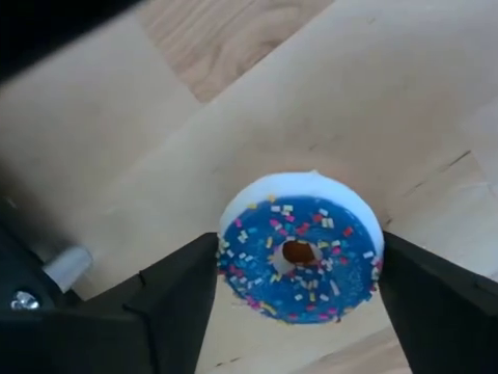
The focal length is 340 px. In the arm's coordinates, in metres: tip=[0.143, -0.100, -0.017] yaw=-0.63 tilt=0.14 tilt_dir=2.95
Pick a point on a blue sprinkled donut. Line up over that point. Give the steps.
Blue sprinkled donut: at (300, 259)
Where the gripper would land: (299, 250)
Error right in the image: about 0.001 m
Error up in the image: about 0.001 m
Image right, in the arm's axes = (cos(yaw), sin(yaw)) = (cos(-0.63), sin(-0.63)) = (0.808, -0.589)
Image up, in the arm's axes = (-sin(yaw), cos(yaw)) = (0.589, 0.808)
Move = error right * image right + error up * image up = 0.001 * (0.808, -0.589) + 0.001 * (0.589, 0.808) = (0.001, 0.000) m
New position = tip + move = (0.143, -0.100) + (0.001, 0.000) = (0.144, -0.100) m
Length of the move = sqrt(0.001^2 + 0.000^2) = 0.001 m
Already lined up (within 0.02 m)? 0.001 < 0.02, so yes
